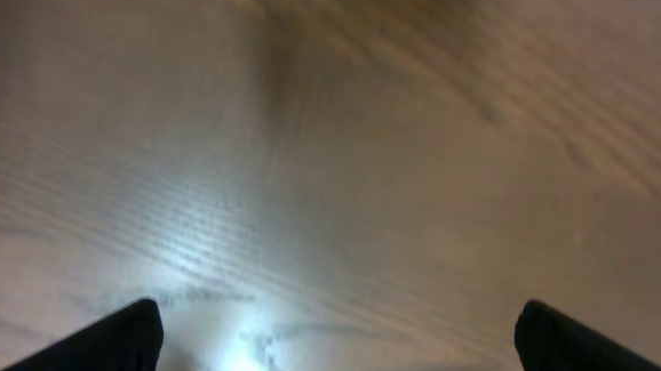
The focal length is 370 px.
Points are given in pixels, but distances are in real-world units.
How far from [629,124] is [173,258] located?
1.190 feet

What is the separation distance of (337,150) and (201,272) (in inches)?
5.00

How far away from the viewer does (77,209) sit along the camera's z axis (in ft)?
0.786

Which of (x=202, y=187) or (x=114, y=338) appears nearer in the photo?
(x=114, y=338)

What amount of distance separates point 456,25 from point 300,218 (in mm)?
174

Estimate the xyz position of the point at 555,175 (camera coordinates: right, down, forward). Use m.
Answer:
(0.177, -0.008, 0.288)

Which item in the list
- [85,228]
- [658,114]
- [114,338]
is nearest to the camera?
[114,338]

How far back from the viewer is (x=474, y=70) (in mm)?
264

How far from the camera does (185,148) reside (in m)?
0.244

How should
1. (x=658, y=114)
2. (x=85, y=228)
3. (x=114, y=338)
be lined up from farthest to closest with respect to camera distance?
(x=658, y=114) > (x=85, y=228) > (x=114, y=338)

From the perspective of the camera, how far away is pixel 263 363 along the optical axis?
10.88 inches

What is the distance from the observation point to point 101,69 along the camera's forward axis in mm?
229

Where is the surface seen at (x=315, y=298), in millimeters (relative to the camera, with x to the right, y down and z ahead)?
(-11, 84, 274)

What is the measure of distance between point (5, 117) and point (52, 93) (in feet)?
0.100

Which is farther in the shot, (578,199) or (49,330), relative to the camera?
(578,199)

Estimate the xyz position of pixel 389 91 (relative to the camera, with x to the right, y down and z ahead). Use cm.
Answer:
(4.1, -6.5, 25.7)

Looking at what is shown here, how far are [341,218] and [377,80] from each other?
10.0 centimetres

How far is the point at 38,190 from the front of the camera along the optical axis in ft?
0.769

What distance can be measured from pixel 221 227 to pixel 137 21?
13.9 centimetres

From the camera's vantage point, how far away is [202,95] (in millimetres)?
240

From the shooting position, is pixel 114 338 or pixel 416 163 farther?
pixel 416 163

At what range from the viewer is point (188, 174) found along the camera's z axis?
0.246 m

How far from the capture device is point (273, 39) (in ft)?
0.790
